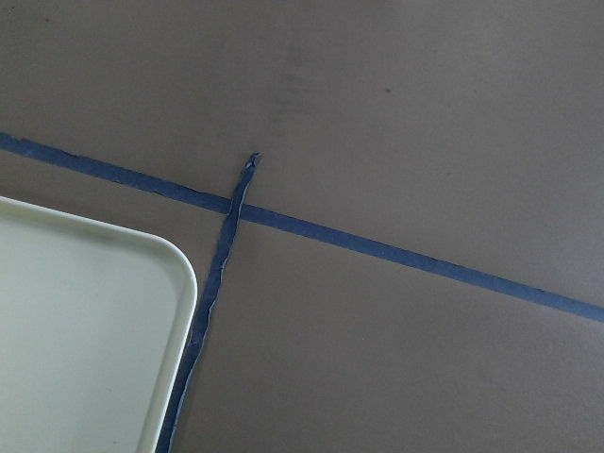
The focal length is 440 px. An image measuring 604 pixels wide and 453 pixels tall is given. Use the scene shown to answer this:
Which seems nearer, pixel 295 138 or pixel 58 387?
pixel 58 387

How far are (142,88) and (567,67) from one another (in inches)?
12.32

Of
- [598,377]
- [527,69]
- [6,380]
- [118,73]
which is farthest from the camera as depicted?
[527,69]

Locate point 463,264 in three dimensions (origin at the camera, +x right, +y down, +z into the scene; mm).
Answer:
(110, 24, 299)

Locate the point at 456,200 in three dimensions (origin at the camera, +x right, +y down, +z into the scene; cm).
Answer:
(10.7, -2.0, 30.5)

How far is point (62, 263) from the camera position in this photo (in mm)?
253

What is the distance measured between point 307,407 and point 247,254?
101 millimetres

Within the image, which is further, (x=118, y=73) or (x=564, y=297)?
(x=564, y=297)

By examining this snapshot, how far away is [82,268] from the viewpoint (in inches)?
10.01

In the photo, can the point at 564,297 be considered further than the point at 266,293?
Yes

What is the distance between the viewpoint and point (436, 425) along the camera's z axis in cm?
28.1

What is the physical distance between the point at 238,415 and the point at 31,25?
27.0 centimetres

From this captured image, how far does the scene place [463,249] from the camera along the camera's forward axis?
11.84 inches

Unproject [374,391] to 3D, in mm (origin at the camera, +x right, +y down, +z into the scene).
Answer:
(45, 103, 278)

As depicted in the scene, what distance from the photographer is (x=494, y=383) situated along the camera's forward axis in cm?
29.2

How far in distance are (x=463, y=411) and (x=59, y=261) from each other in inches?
10.50

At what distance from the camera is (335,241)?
0.286 meters

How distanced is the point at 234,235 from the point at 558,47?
0.940 feet

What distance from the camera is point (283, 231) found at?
281 millimetres

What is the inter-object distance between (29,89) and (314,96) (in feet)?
0.579

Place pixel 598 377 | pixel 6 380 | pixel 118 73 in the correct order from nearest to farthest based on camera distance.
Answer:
pixel 6 380 < pixel 118 73 < pixel 598 377

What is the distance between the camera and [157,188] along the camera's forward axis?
0.887 ft

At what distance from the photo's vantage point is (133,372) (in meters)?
0.251
